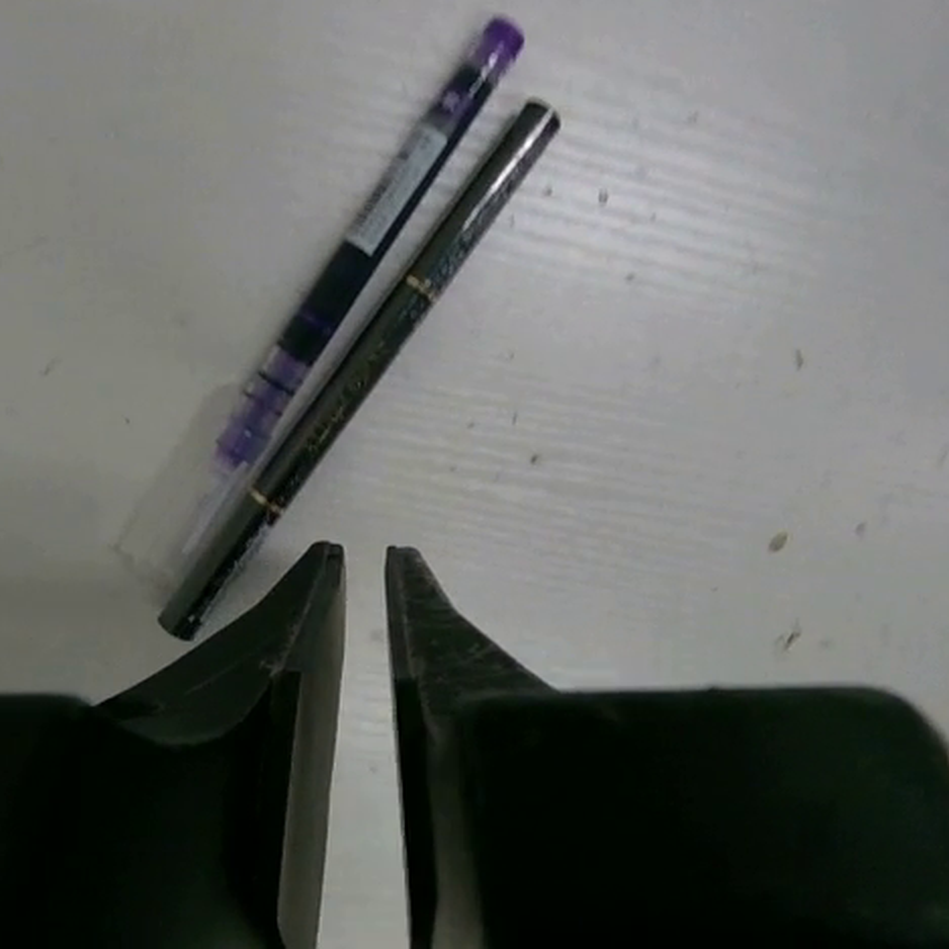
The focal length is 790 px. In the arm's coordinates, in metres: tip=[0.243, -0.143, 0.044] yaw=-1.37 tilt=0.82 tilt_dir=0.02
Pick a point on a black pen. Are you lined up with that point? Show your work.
Black pen: at (251, 514)
Going straight down, the gripper lands at: (341, 532)
Offset right in the image ≈ -0.020 m
Offset up in the image ≈ 0.006 m
Image right, in the arm's axes = (cos(yaw), sin(yaw)) = (cos(-1.37), sin(-1.37)) = (0.199, -0.980)
Image up, in the arm's axes = (-sin(yaw), cos(yaw)) = (0.980, 0.199)
Move = offset right × image right + offset up × image up = -0.020 × (0.199, -0.980) + 0.006 × (0.980, 0.199) = (0.002, 0.021) m
New position = tip + move = (0.243, -0.143) + (0.002, 0.021) = (0.245, -0.122) m
Distance to move = √(0.002² + 0.021²) = 0.021 m
Lined up (within 0.02 m)? 0.021 ≥ 0.02, so no
